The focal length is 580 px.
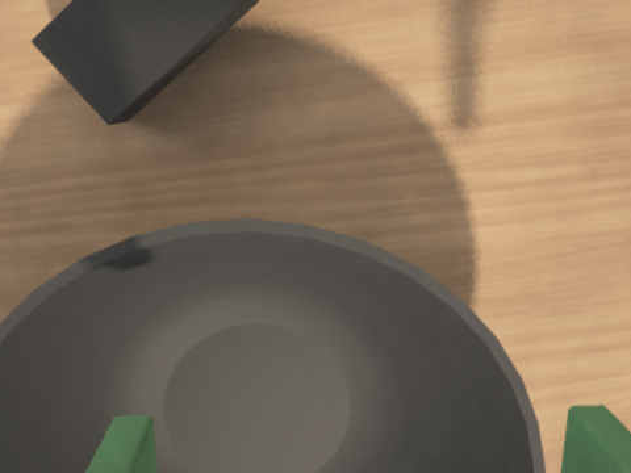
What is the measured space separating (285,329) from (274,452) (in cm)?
4.7

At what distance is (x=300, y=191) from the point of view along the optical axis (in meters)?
0.185

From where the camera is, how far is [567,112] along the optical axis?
7.20 inches

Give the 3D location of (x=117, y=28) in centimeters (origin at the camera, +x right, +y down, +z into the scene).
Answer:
(-5.2, -5.5, 15.1)

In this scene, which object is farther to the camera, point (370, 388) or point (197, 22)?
point (370, 388)

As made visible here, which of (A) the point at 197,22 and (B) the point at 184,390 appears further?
(B) the point at 184,390

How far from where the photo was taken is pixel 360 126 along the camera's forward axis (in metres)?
0.181

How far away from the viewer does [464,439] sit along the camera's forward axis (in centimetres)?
17.6

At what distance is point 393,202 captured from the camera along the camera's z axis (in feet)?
0.614

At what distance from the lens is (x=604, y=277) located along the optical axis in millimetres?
197

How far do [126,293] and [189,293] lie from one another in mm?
21

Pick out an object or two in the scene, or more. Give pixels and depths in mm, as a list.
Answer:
- bowl (245, 363): 194 mm

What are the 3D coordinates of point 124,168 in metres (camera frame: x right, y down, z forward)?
(-0.060, -0.021, 0.180)

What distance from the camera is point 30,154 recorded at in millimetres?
178

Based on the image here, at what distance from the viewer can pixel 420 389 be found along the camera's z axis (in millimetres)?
185

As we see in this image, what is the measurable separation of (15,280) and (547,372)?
0.184 metres

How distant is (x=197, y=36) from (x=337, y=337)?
10.2 centimetres
